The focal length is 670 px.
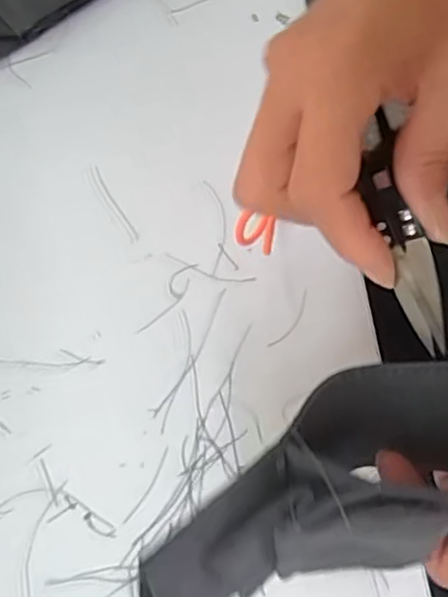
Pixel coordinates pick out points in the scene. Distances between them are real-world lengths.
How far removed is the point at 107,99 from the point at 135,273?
10.8 cm

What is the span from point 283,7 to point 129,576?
0.31 m

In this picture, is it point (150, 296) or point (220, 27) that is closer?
point (150, 296)

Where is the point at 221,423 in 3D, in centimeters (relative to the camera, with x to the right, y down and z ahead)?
(-0.1, 5.4, 31.5)

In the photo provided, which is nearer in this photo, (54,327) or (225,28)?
(54,327)

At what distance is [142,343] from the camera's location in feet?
1.08

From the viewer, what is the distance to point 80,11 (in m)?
0.38

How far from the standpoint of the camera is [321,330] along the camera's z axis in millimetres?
326

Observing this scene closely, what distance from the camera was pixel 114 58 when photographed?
380mm

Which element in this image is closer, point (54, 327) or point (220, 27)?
point (54, 327)

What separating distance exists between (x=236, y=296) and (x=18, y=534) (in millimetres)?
139

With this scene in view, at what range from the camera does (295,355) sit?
12.77 inches

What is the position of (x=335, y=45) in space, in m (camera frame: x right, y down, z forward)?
(0.031, -0.071, 0.177)

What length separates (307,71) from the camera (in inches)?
7.18

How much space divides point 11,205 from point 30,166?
0.077 ft

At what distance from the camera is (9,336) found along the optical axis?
33.3 cm

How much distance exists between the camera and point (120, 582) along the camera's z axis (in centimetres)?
29.8

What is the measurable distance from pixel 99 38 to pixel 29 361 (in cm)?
19.0

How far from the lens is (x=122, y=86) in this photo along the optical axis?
0.37 meters

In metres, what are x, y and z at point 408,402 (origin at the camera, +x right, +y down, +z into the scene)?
(0.064, 0.034, 0.236)

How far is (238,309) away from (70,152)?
0.418 ft
